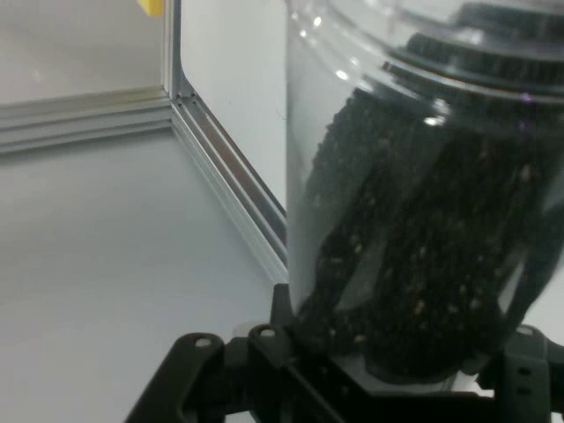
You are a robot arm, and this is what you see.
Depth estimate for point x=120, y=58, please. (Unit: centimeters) The depth is 115.0 cm.
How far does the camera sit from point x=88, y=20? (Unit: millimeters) Approximately 1194 mm.
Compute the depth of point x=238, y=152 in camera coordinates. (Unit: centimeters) It's about 90.0 cm away.
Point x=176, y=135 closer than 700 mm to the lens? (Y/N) N
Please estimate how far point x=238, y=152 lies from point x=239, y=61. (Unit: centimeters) approx 28.4 cm
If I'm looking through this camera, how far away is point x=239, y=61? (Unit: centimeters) The camera is 62.6 cm from point x=239, y=61.
